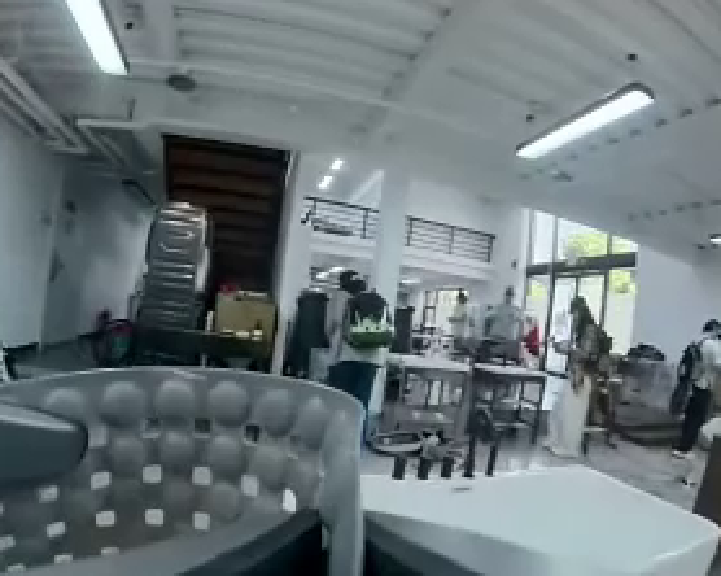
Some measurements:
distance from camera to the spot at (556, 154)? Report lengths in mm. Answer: about 3429 mm
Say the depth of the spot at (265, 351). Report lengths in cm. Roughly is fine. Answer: about 325 cm
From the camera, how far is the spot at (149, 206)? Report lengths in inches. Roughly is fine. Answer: about 169 in
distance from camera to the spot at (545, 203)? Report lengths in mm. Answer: about 4250 mm
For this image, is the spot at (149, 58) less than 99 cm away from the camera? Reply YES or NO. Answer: NO
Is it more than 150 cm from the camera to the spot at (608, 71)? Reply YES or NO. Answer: YES
